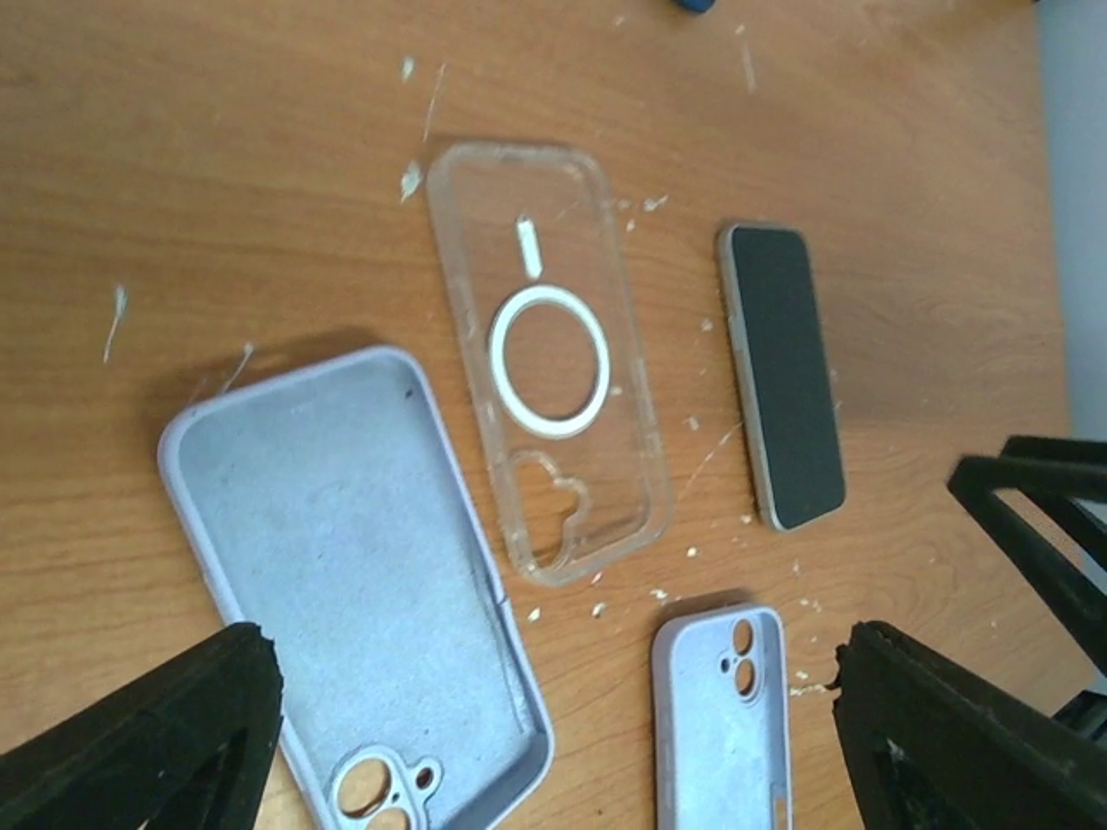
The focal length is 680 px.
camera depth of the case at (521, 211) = 246 mm
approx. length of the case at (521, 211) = 158 mm
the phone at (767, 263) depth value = 328 mm
